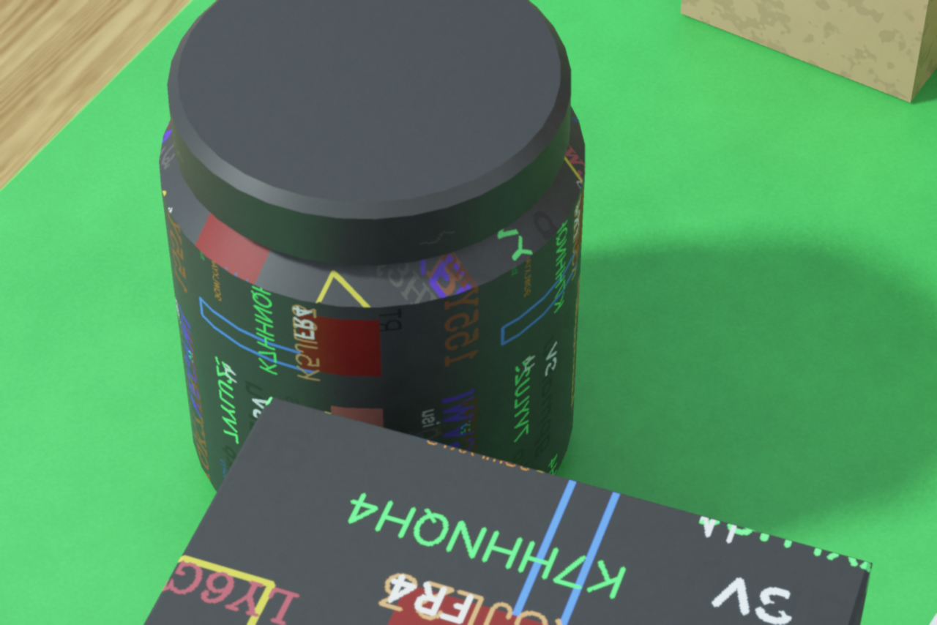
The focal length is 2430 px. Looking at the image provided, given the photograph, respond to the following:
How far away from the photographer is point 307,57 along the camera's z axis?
42.6 cm

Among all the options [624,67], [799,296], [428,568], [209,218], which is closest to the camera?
[428,568]

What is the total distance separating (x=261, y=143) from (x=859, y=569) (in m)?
0.122

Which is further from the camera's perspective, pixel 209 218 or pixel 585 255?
pixel 585 255

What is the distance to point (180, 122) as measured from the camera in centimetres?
41.6

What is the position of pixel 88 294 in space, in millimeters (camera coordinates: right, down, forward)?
(-82, -4, 520)

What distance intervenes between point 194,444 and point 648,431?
92mm

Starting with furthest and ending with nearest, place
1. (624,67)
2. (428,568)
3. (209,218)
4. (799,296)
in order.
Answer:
1. (624,67)
2. (799,296)
3. (209,218)
4. (428,568)

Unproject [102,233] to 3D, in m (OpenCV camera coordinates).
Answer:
(-0.080, -0.017, 0.533)

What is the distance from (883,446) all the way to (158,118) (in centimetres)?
18.4

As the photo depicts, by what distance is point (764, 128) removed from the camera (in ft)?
1.827

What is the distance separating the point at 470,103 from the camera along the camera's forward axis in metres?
0.418

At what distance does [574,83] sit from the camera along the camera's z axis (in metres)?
0.567

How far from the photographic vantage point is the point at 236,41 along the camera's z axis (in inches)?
16.90

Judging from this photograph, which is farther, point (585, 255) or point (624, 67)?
point (624, 67)

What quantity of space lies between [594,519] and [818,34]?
0.204 metres

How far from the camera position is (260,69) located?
0.424 metres

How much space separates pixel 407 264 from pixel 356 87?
33 millimetres

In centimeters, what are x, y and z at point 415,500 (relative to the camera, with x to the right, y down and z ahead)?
(-0.9, 3.1, 39.8)

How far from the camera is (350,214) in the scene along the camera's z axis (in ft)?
1.317

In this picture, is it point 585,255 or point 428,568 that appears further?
point 585,255

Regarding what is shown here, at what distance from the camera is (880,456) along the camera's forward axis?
0.490 m

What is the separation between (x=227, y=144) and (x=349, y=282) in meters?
0.031
